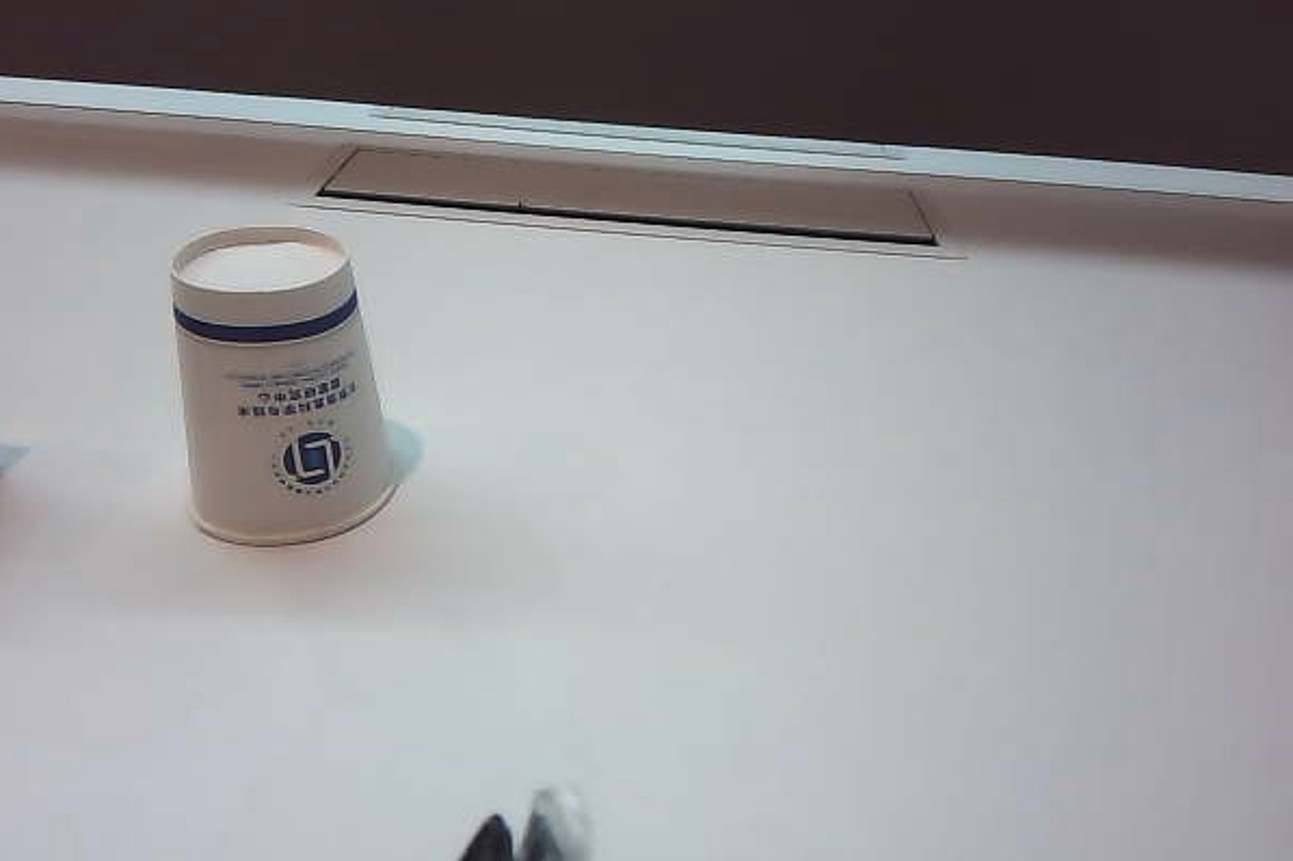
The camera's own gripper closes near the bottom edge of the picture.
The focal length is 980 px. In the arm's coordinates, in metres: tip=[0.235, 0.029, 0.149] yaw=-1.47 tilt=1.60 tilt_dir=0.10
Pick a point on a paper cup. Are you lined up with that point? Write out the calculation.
Paper cup: pixel (290, 466)
Going straight down, the gripper lands: below the picture
Gap right in the picture ≈ -0.094 m
Gap up in the picture ≈ 0.205 m
Picture right, in the arm's axes = (cos(yaw), sin(yaw)) = (cos(-1.47), sin(-1.47)) = (0.101, -0.995)
Picture up, in the arm's axes = (-sin(yaw), cos(yaw)) = (0.995, 0.101)
Move = gap right × picture right + gap up × picture up = -0.094 × (0.101, -0.995) + 0.205 × (0.995, 0.101) = (0.194, 0.114) m
Target = tip + move = (0.235, 0.029) + (0.194, 0.114) = (0.429, 0.143) m
Length of the move = √(0.194² + 0.114²) = 0.225 m
Lined up (within 0.02 m)? 0.225 ≥ 0.02, so no
